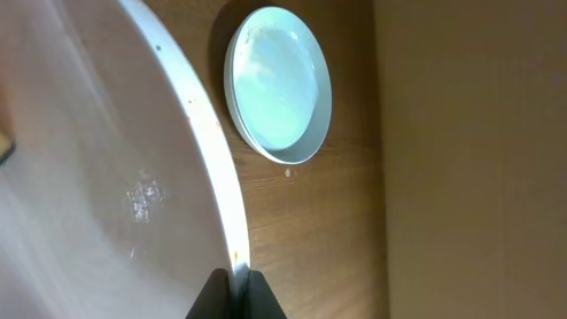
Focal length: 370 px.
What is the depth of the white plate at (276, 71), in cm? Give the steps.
Physical size ≈ 18.8 cm
Edges: (278, 7), (278, 162)
Apparent size = 162 - 7 = 155 px
Depth = focal length * physical size / apparent size = 370 * 18.8 / 155 = 44.9 cm
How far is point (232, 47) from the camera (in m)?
0.402
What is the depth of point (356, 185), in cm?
61.6
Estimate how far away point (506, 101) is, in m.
0.558
